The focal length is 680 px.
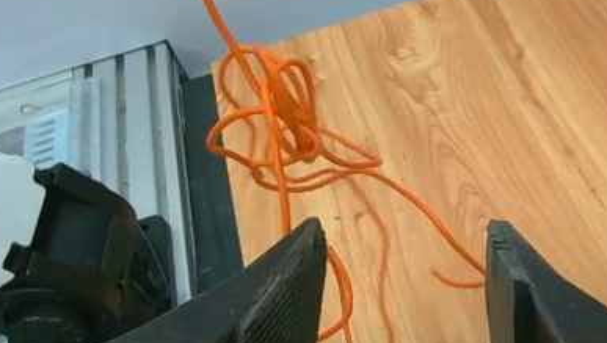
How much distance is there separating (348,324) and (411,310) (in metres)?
0.042

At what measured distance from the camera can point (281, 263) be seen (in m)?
0.116

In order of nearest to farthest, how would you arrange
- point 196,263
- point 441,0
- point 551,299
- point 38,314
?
1. point 551,299
2. point 38,314
3. point 196,263
4. point 441,0

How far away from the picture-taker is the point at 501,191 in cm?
47.1

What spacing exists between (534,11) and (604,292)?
27.8 centimetres

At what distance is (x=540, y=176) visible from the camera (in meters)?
0.470

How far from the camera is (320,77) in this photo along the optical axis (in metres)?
0.594

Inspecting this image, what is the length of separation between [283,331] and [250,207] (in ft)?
1.394

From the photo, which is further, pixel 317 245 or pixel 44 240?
pixel 44 240

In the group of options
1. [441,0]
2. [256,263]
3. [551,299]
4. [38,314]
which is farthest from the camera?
[441,0]

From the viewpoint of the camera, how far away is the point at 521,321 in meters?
0.090

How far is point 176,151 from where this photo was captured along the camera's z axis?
0.586m

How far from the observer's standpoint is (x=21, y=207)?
35.1cm

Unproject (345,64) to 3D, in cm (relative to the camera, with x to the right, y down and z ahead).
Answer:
(3.9, -9.4, 59.5)

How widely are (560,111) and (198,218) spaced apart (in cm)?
29.4

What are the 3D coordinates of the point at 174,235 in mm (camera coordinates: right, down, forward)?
(-92, 47, 531)

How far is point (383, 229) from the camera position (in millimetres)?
482

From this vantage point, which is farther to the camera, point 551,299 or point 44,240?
point 44,240

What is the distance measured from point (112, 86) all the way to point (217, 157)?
0.464 ft

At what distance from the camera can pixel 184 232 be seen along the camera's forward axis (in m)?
0.533

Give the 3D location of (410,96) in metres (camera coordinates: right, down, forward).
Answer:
(0.089, -0.062, 0.552)

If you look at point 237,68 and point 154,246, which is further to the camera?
point 237,68

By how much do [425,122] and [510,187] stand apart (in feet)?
0.305
